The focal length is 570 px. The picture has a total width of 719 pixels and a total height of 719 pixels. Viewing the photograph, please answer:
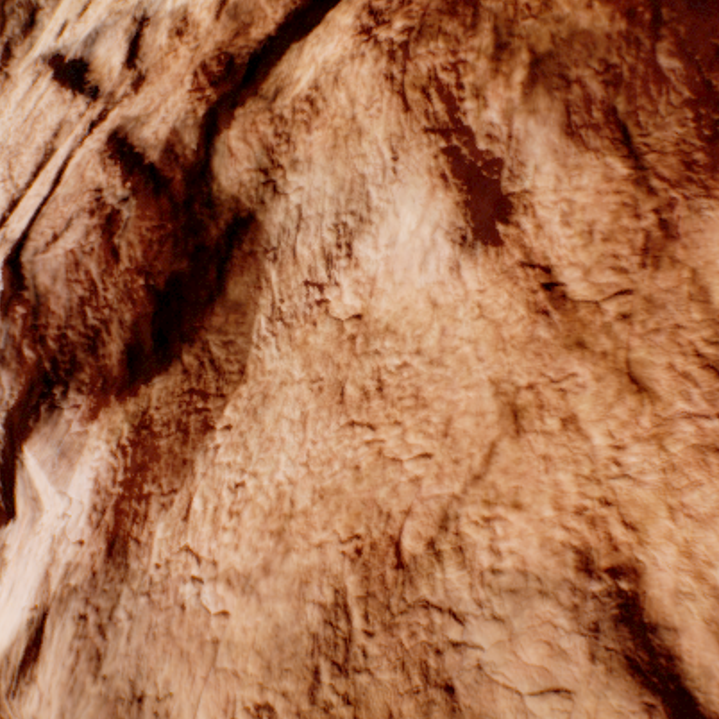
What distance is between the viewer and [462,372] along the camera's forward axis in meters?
2.29

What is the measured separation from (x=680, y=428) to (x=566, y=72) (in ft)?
5.16

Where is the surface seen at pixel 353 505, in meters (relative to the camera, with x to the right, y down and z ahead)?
(-0.03, 0.54, 2.21)

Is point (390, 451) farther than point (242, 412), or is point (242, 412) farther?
point (242, 412)

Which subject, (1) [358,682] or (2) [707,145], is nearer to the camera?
(1) [358,682]

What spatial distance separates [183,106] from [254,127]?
63cm

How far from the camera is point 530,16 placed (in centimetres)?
249

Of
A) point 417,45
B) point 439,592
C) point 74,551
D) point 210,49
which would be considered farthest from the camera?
point 210,49

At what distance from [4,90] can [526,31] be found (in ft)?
21.8

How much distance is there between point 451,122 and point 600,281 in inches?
41.1

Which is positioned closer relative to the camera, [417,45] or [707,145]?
[707,145]

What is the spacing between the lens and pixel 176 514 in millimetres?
2727

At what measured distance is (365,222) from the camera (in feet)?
9.15

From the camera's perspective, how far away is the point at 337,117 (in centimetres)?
294

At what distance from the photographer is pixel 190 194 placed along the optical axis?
10.9 ft

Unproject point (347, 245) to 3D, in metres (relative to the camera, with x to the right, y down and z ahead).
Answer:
(-0.06, -0.58, 2.83)

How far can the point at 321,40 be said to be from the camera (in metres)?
3.20

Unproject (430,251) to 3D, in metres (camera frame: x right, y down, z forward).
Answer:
(0.31, -0.49, 2.53)

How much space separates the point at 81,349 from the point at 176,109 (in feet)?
5.37

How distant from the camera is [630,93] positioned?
2.30m

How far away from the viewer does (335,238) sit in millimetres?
2882

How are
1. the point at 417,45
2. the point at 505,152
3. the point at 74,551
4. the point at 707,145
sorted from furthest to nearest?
the point at 74,551 → the point at 417,45 → the point at 505,152 → the point at 707,145

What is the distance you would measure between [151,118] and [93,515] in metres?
2.51
